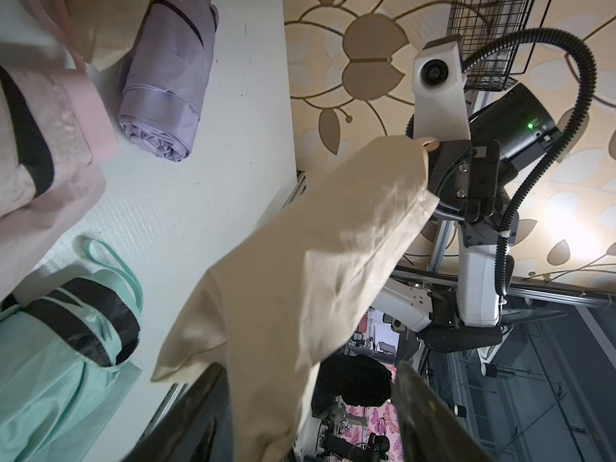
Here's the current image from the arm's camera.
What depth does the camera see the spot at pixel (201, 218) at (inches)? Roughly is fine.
13 in
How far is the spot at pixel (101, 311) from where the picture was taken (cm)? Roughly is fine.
17 cm
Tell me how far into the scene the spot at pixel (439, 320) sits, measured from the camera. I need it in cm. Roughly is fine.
44 cm
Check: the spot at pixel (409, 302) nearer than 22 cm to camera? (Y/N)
N
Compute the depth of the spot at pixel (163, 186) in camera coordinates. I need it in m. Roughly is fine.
0.26 m
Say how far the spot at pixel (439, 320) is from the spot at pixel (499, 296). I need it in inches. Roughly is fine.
4 in
